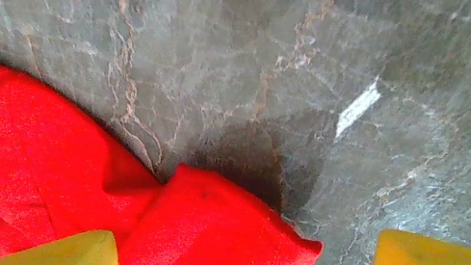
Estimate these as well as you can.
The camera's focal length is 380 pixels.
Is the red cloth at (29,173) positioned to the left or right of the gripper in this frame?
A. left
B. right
A
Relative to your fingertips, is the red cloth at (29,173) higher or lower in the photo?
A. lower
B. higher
B
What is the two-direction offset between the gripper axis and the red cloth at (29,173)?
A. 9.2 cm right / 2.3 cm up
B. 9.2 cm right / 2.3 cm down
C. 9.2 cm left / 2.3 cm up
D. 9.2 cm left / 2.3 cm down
D
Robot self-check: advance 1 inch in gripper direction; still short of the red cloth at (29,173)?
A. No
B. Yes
B
